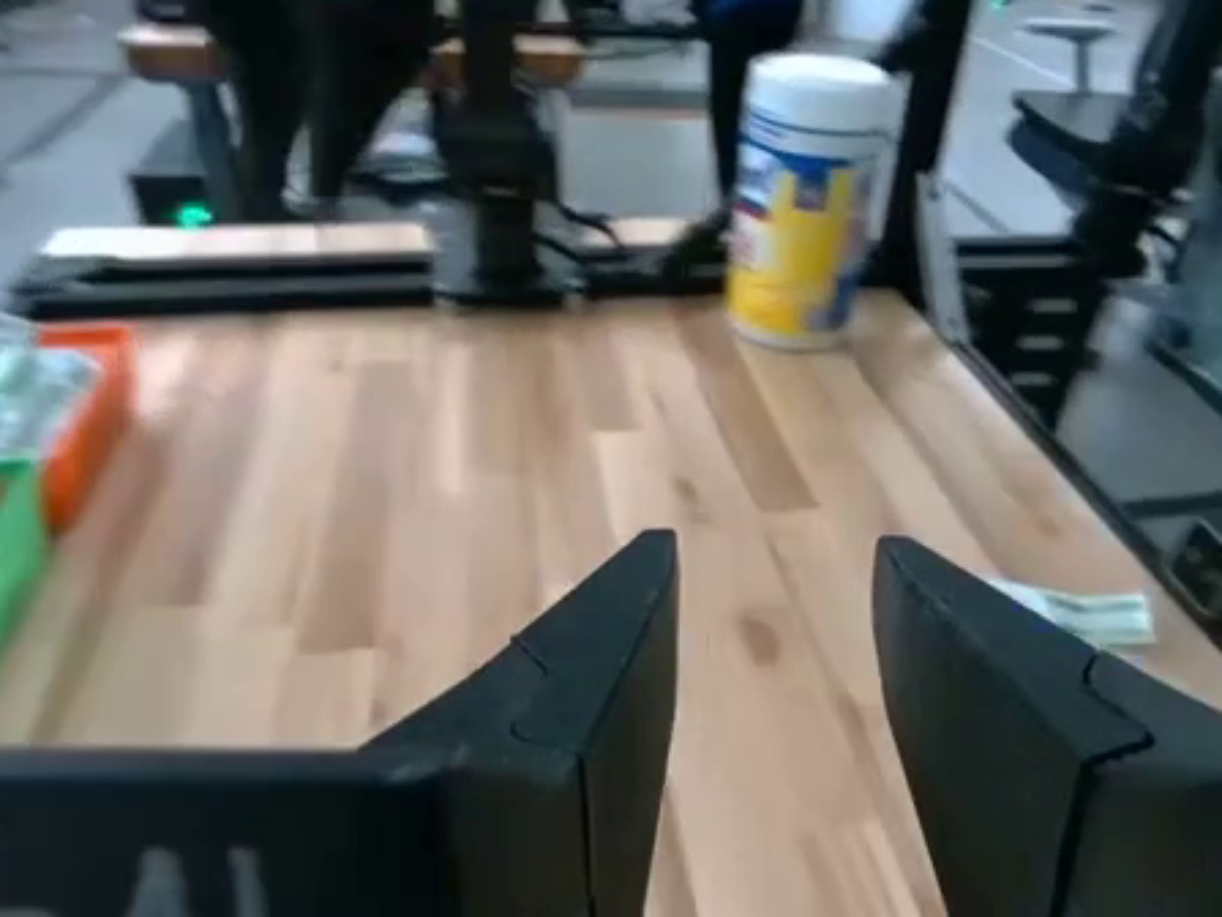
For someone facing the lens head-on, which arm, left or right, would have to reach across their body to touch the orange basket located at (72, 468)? left
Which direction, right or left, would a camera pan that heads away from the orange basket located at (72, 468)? right
